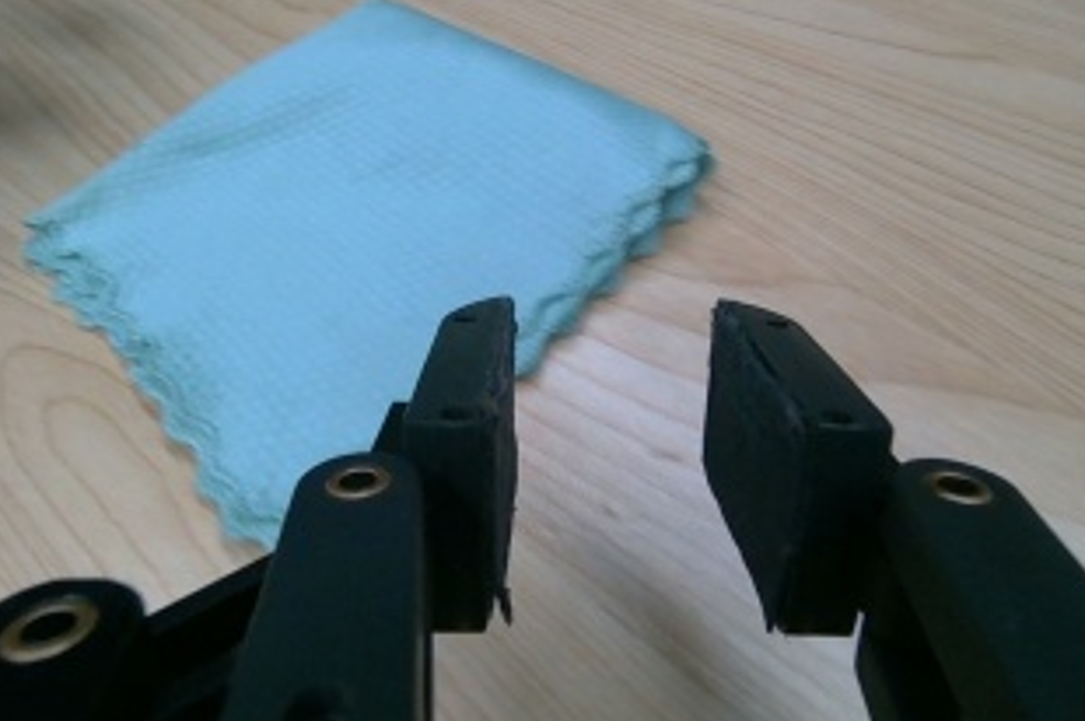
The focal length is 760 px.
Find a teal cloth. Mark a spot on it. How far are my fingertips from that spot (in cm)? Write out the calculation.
Where the fingertips would meet: pixel (611, 383), depth ≈ 11.2 cm
Teal cloth: pixel (400, 176), depth ≈ 19.5 cm
Forward = object depth - fingertip depth = 19.5 - 11.2 = 8.3 cm
Right of the fingertips ≈ -4.7 cm
Down from the fingertips ≈ -4.8 cm
Straight-line distance = √(forward² + right² + down²) = √(8.3² + (-4.7)² + (-4.8)²) = 10.7 cm
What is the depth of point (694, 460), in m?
0.143
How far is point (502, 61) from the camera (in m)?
0.205
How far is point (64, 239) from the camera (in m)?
0.195
